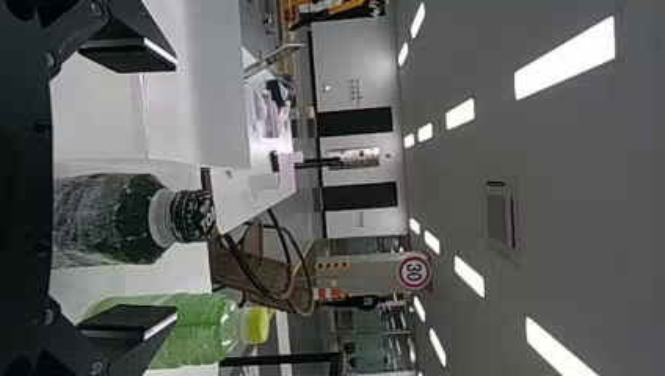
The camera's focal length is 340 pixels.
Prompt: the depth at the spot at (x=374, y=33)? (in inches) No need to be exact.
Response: 286

